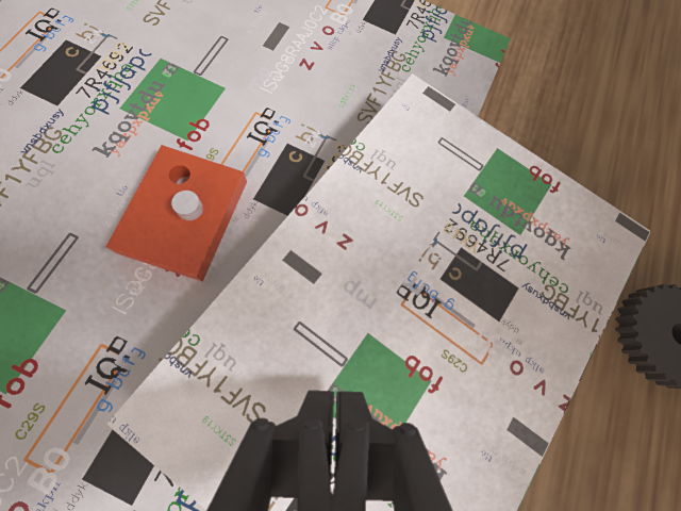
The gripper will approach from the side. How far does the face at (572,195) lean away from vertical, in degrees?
90 deg

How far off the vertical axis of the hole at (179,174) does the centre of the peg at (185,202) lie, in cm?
2.2 centimeters

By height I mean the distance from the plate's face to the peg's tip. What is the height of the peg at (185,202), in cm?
0.8 centimeters

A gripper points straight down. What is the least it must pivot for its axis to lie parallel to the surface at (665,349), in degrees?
90 deg

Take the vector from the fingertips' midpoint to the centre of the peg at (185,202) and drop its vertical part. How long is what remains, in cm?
12.3 centimeters

